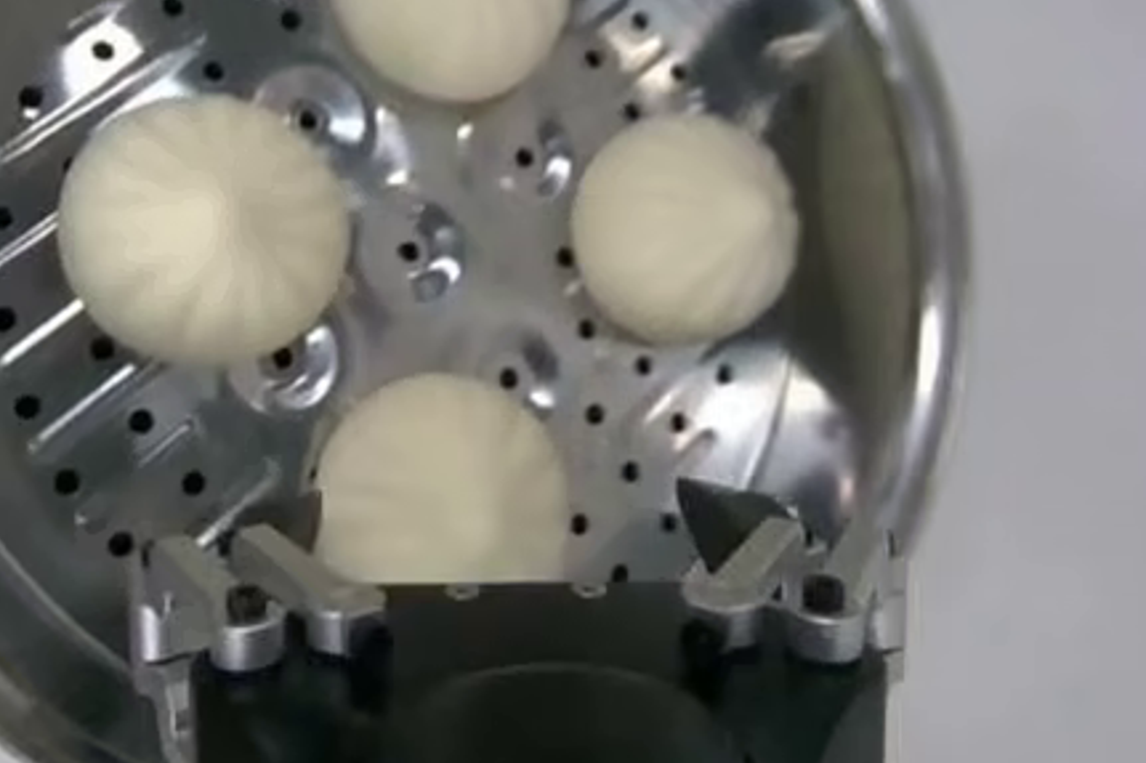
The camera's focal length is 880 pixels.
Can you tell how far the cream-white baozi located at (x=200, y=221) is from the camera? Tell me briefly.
From the viewpoint of this photo, the cream-white baozi located at (x=200, y=221) is 20.4 cm away.

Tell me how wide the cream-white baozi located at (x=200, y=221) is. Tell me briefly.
The physical width of the cream-white baozi located at (x=200, y=221) comes out to 6.9 cm.

